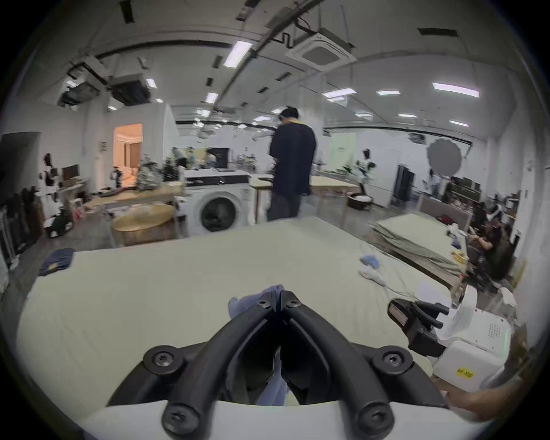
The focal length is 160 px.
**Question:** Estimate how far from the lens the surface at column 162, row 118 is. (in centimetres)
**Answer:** 400.0 cm.

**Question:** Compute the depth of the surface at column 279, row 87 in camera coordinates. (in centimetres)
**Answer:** 693.0 cm.

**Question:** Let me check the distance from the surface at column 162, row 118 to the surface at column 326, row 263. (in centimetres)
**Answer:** 645.3 cm.

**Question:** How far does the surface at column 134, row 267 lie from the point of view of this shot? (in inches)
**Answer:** 20.9 in.

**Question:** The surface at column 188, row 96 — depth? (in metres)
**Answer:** 6.065 m.

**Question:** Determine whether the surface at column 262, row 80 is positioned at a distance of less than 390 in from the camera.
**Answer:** Yes.

